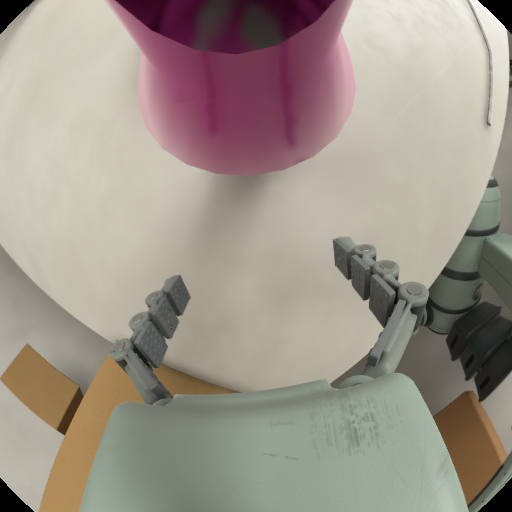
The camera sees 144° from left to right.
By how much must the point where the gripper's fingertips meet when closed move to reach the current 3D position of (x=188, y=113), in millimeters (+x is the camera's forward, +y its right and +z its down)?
(-127, -10, -30)

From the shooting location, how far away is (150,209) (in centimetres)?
18.8

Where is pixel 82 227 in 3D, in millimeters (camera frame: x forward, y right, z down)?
(192, -221, -36)

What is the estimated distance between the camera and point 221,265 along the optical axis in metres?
0.214

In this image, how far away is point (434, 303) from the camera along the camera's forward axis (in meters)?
0.460

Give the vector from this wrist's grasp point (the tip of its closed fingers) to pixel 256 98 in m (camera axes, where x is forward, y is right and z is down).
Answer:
(-0.130, -0.001, -0.029)

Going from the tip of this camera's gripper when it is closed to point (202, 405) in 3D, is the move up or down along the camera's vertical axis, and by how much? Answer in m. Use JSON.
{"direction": "down", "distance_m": 0.028}

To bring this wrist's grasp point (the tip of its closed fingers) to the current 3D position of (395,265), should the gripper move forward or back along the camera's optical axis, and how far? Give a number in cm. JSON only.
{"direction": "back", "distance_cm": 6.1}

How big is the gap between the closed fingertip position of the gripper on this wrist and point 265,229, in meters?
0.062

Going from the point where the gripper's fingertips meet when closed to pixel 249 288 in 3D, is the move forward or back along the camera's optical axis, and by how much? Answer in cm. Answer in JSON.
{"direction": "forward", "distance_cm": 7.7}

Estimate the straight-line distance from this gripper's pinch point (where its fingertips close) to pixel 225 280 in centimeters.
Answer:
8.2

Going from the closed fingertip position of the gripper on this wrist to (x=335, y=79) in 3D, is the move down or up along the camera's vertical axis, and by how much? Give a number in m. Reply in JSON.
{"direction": "up", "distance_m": 0.036}

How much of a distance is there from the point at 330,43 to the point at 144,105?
0.032 m

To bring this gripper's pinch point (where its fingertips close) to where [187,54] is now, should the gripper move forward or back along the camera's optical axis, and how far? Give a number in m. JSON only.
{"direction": "back", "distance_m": 0.139}

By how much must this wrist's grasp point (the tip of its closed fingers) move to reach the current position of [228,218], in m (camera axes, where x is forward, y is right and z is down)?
(0.044, -0.028, -0.047)

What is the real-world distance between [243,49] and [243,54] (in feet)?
0.208

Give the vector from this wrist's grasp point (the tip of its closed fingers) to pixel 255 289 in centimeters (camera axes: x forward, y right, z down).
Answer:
(7.8, -0.2, 2.7)

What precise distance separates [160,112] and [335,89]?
0.027 meters

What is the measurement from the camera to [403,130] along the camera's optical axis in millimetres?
150

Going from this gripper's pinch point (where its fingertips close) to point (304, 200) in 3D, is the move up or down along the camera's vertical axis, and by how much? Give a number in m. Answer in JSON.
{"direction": "up", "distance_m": 0.064}
